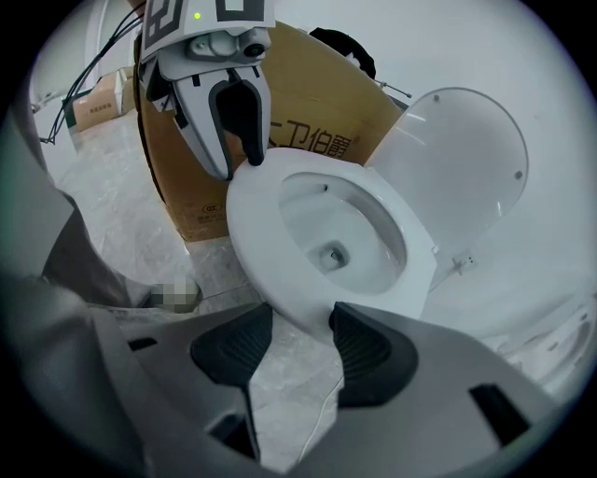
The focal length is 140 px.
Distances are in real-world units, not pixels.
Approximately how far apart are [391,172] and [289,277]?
0.421m

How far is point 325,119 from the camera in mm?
324

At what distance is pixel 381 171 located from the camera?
37.2 centimetres

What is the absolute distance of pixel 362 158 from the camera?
1.705 feet

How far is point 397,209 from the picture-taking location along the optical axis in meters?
0.322

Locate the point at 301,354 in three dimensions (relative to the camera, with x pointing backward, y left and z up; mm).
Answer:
(-400, -1, -407)

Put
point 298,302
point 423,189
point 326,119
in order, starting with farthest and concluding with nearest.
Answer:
point 326,119, point 423,189, point 298,302

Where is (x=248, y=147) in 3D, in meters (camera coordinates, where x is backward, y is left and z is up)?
(-0.149, 0.064, 0.107)

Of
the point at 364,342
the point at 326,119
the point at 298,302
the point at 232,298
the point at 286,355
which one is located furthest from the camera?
the point at 232,298

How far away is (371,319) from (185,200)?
49.2 centimetres

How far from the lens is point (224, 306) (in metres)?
0.437

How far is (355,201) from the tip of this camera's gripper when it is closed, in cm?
35.9

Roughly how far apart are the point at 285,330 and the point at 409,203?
0.549 metres

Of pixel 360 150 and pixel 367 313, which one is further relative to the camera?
pixel 360 150

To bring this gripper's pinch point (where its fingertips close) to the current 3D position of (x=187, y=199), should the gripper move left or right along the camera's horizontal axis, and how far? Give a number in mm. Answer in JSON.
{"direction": "left", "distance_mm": 329}

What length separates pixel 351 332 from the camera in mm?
71

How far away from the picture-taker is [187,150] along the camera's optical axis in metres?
0.239

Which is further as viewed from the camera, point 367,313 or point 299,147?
point 299,147

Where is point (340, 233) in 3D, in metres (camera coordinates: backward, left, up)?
(-0.446, -0.127, 0.006)

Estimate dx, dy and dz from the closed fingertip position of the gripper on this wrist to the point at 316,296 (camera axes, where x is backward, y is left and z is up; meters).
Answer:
(-0.001, -0.019, 0.004)

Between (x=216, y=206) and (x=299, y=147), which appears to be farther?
(x=216, y=206)

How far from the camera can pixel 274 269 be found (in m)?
0.107

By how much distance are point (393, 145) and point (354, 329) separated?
0.467m

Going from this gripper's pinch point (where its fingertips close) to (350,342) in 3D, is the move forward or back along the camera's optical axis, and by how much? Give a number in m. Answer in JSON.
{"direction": "back", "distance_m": 0.036}

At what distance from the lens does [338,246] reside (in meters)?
0.469

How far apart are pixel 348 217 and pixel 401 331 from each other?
15.92 inches

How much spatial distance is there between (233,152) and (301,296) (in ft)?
1.194
